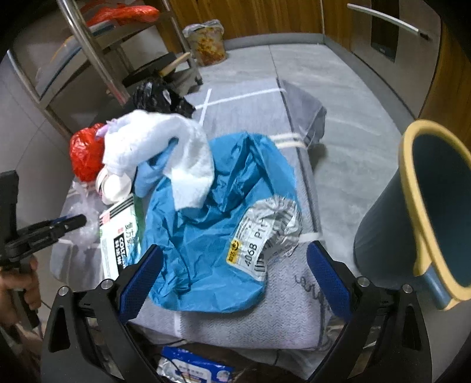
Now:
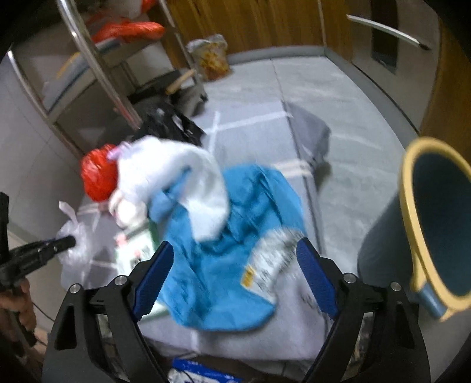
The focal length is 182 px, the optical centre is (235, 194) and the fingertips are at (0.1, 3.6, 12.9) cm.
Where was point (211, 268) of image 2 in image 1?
[193, 241]
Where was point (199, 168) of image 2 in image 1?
[185, 137]
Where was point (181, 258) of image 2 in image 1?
[162, 231]
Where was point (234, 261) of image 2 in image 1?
[218, 233]
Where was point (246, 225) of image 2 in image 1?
[234, 195]
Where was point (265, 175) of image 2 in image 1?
[255, 142]
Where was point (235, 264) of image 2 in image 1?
[219, 236]
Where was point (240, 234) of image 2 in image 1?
[226, 204]
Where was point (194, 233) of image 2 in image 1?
[176, 204]
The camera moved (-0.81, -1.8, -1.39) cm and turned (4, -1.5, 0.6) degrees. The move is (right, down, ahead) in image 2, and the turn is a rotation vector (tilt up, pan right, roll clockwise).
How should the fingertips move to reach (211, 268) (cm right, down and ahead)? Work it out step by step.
Match in image 1: (193, 241)
Lens distortion: small
Corrected for the turn = (193, 241) rotated by (-4, 1.5, -0.6) degrees = (198, 255)
Shift in x = 198 - 211 = -13 px
Pixels from centre = 198 - 235 = -37 px
Depth = (focal length * move right - pixels from centre * move ahead) / shift = (182 * (-0.81) - (-37) * (-1.39)) / (-13) = (-147.42 - 51.43) / (-13) = -198.85 / (-13) = 15.3 cm
Right of the camera ≈ -2.2 cm
Down from the camera ≈ 6.6 cm
Offset = (right, down, depth) - fingertips = (-2.2, 6.6, 15.3) - (0.1, 3.6, 12.9) = (-2.3, 3.0, 2.4) cm
Would the fingertips close on that exact spot? no
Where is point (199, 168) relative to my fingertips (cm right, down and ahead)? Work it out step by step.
Match in image 1: (185, 137)
Lens distortion: too large to triangulate
Depth by eye ≈ 18.2 cm
Right of the camera ≈ -3.8 cm
Down from the camera ≈ -2.7 cm
Offset = (right, down, depth) - fingertips = (-3.8, -2.7, 18.2) - (0.1, 3.6, 12.9) = (-3.9, -6.3, 5.3) cm
Would the fingertips close on that exact spot? no
